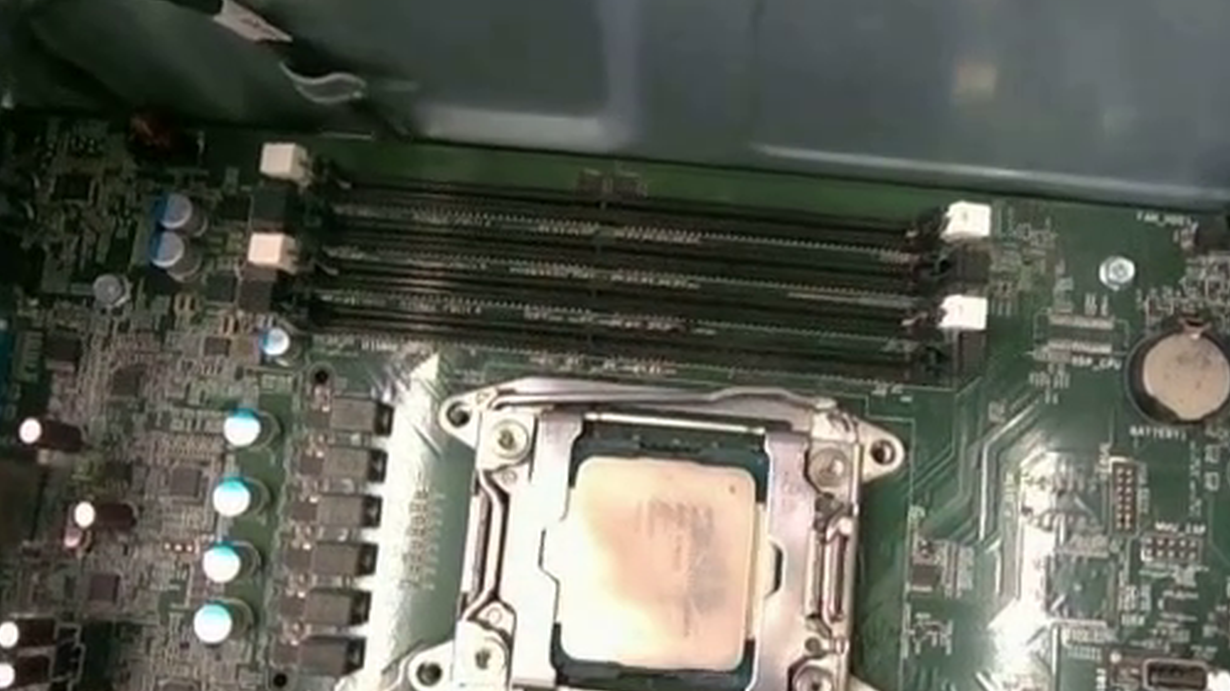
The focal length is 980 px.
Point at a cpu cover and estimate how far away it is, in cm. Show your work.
Position in the image: (495, 544)
Opposite edges: (465, 551), (855, 575)
Size in the image = sqrt((855 - 465)**2 + (575 - 551)**2) = 391 px
Actual size ~ 8.3 cm
Depth = focal length * actual size / size in the image = 980 * 8.3 / 391 = 20.8 cm
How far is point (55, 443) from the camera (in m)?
0.207
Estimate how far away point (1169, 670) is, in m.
0.211
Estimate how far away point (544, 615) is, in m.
0.204
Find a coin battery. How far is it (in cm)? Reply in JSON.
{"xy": [1179, 377], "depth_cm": 21.5}
